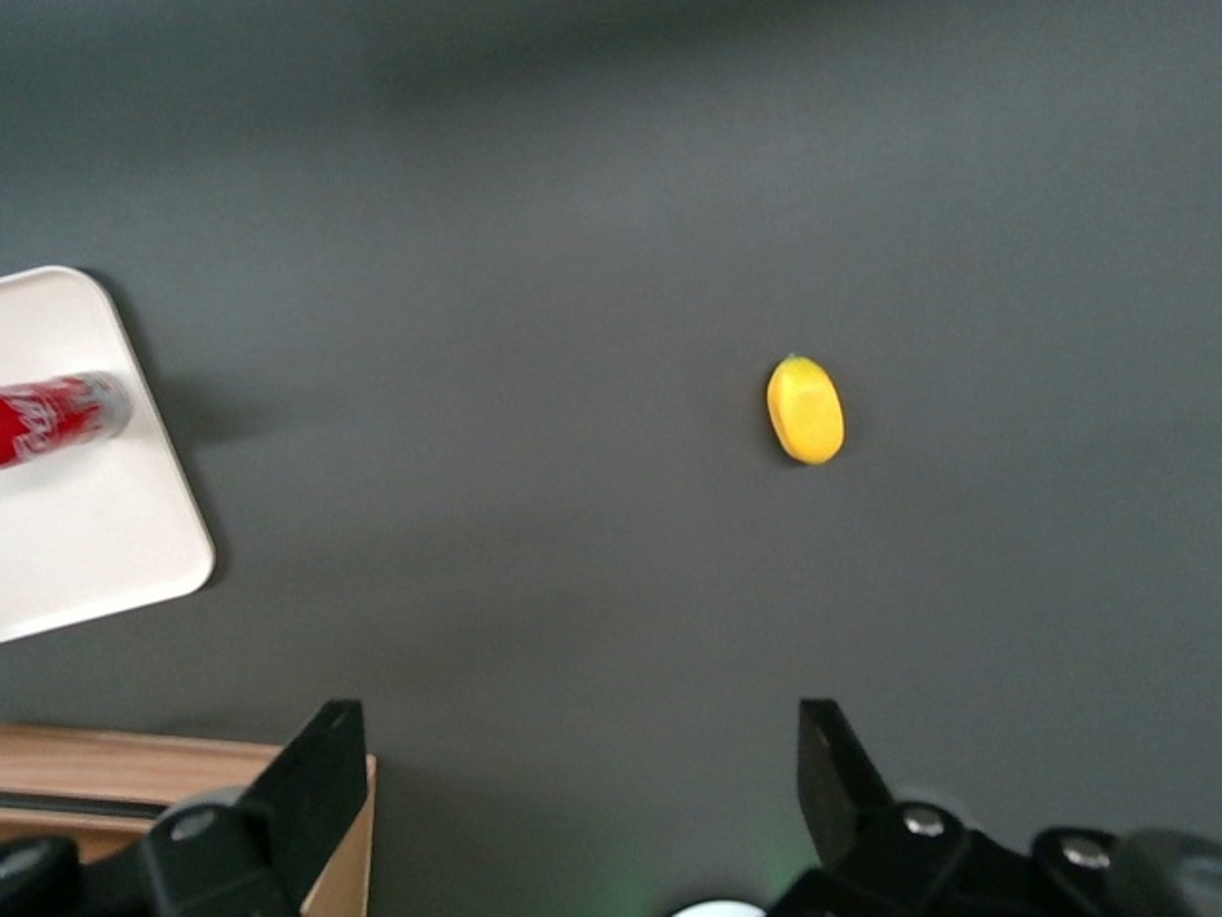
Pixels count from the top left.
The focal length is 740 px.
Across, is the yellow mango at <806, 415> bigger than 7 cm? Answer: No.
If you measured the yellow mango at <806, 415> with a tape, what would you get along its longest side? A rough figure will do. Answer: Roughly 8 cm.
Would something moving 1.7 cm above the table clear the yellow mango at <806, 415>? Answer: No.
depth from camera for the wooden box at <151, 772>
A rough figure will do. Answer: Roughly 57 cm.
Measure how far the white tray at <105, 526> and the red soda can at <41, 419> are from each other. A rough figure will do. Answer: Roughly 14 cm.
